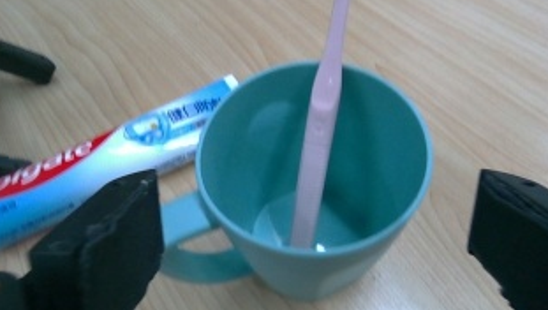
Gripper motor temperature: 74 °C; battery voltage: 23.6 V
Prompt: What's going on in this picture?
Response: A teal cup holding a pink toothbrush-like stick stands on a wooden surface beside a Colgate toothpaste tube, with dark gripper parts at the edges.

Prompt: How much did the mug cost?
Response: Can't tell from the photo

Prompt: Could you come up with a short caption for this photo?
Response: Toothbrush in a teal cup

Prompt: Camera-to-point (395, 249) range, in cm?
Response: Relative to the camera, point (395, 249) sits at a depth of 22 centimetres.

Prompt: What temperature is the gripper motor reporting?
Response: The gripper motor is reporting 74 °C.

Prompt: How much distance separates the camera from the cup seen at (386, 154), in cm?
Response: From the viewpoint of this photo, the cup seen at (386, 154) is 17 centimetres away.

